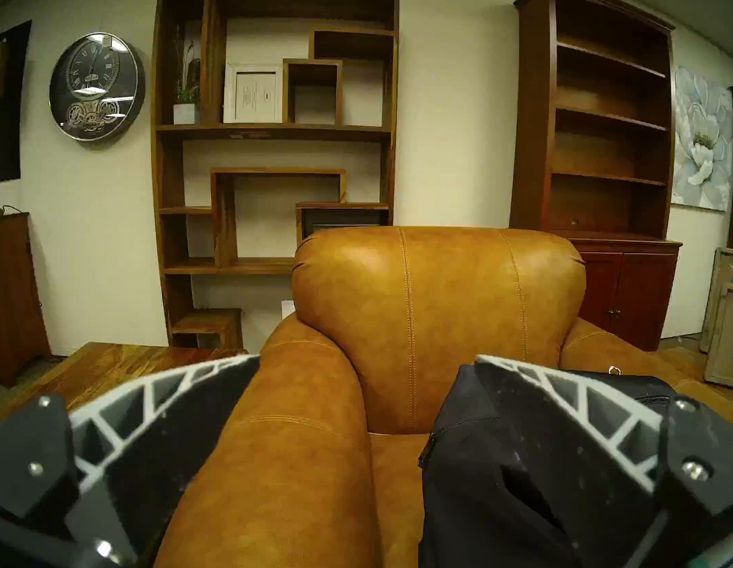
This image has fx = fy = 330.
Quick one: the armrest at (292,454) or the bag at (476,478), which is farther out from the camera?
The armrest, by depth.
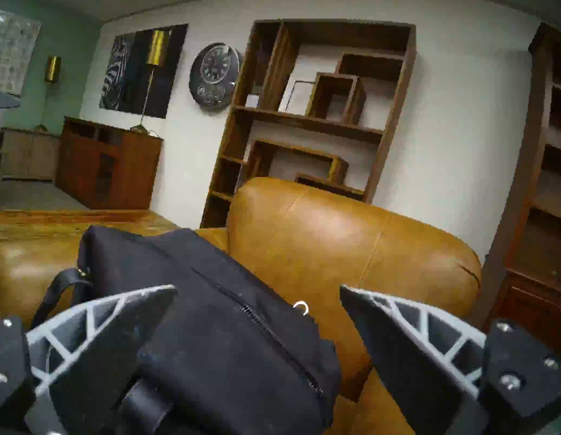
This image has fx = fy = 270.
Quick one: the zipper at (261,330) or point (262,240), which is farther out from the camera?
Point (262,240), by depth.
